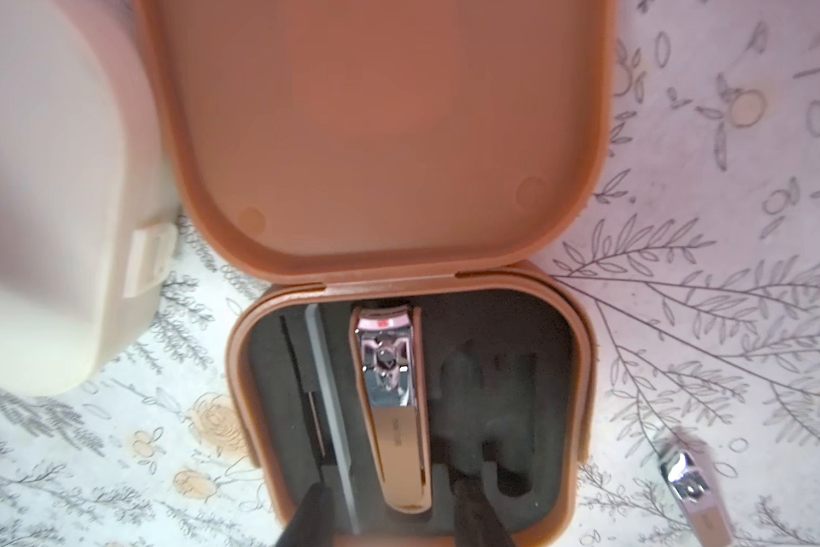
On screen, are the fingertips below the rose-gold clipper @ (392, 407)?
yes
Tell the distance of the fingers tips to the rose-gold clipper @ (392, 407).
about 1.0 inches
